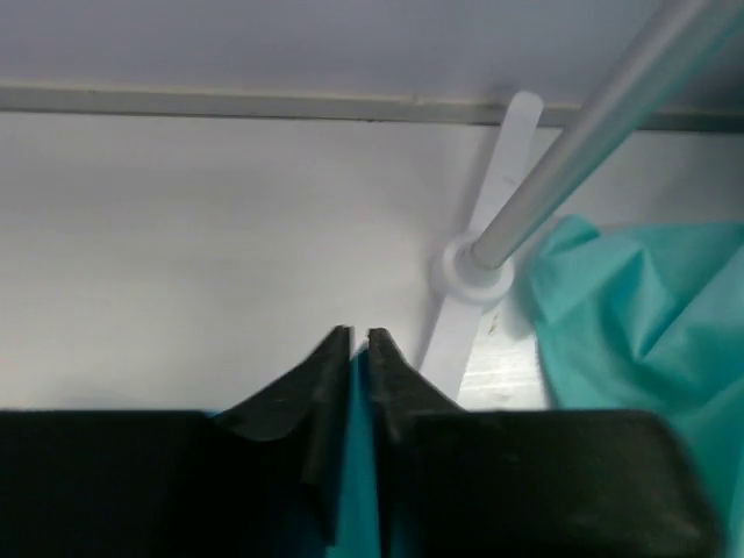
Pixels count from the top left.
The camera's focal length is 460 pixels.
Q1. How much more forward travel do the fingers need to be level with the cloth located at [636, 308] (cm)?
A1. I'd say 10 cm.

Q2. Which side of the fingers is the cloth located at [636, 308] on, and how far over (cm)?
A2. I'd say 18 cm to the right.

